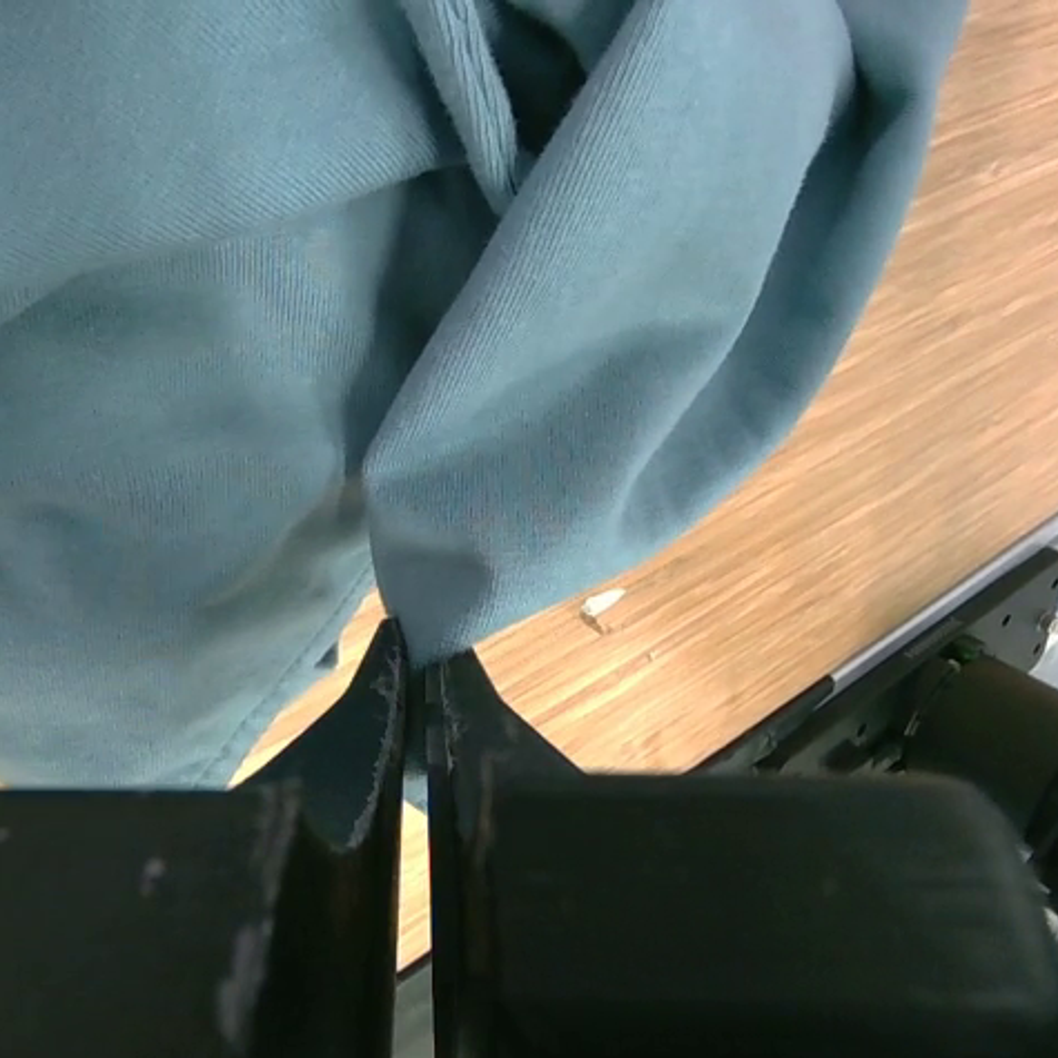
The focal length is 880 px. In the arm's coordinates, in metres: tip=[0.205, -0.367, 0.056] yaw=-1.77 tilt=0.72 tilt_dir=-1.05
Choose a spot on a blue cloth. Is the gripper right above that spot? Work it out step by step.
Blue cloth: at (157, 317)
Going straight down, the gripper lands at: (357, 593)
Offset right in the picture ≈ -0.033 m
Offset up in the picture ≈ 0.057 m
Picture right, in the arm's axes = (cos(yaw), sin(yaw)) = (cos(-1.77), sin(-1.77)) = (-0.198, -0.980)
Picture up, in the arm's axes = (-sin(yaw), cos(yaw)) = (0.980, -0.198)
Move = offset right * picture right + offset up * picture up = -0.033 * (-0.198, -0.980) + 0.057 * (0.980, -0.198) = (0.062, 0.021) m
Target = tip + move = (0.205, -0.367) + (0.062, 0.021) = (0.267, -0.346) m
Length of the move = sqrt(0.062^2 + 0.021^2) = 0.065 m
Lined up (within 0.02 m)? 0.065 >= 0.02, so no
